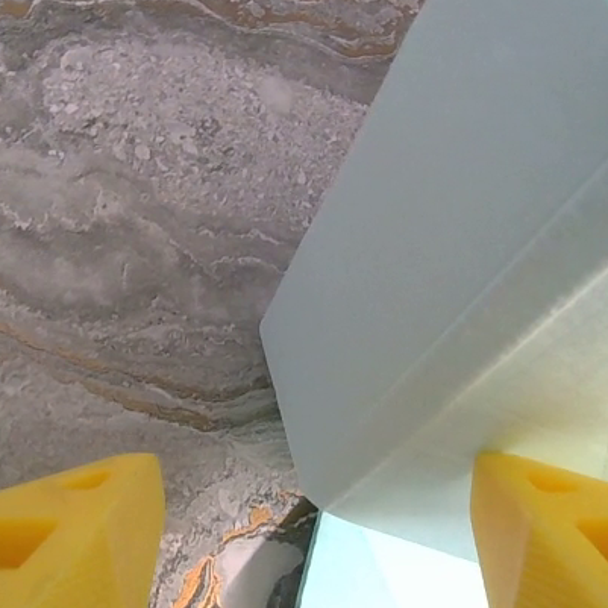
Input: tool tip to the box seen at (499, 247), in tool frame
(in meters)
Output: 0.021 to the right / 0.043 up / 0.005 back
